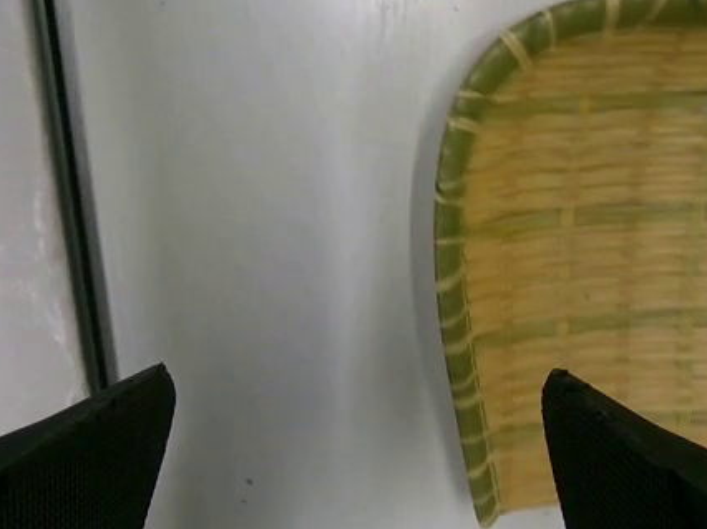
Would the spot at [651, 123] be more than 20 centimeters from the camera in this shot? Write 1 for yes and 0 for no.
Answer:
1
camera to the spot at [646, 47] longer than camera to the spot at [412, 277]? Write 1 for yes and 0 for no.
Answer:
0
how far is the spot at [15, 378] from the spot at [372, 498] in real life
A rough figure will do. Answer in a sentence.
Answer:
The distance is about 16 centimeters.
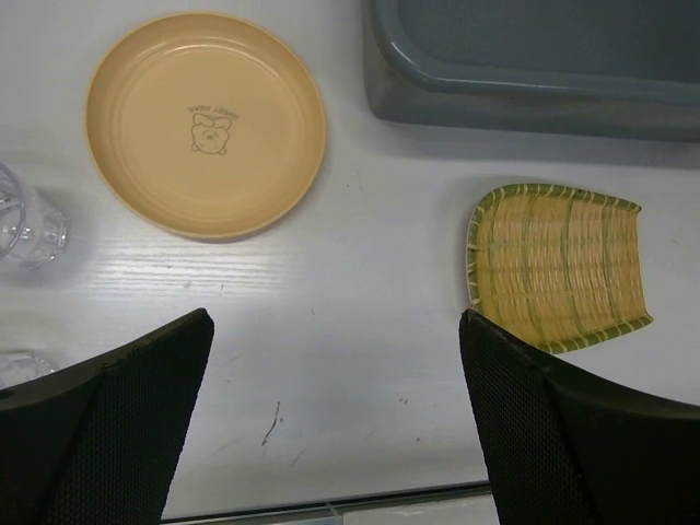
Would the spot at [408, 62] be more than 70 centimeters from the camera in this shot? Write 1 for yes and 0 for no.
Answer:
0
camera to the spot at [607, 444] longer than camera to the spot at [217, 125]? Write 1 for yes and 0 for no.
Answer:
0
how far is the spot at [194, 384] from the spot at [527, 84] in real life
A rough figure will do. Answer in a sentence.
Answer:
The distance is about 29 centimeters.
